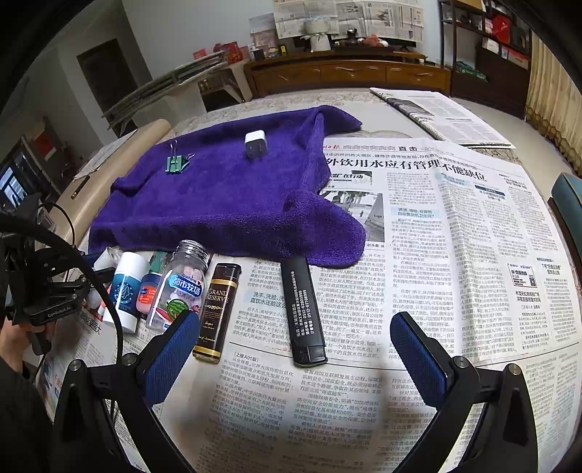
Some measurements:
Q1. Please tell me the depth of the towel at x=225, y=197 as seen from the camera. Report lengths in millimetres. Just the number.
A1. 238

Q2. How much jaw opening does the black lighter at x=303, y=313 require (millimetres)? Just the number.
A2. 21

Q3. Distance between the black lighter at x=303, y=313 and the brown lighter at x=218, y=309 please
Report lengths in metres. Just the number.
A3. 0.06

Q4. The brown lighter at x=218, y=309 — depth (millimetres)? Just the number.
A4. 156

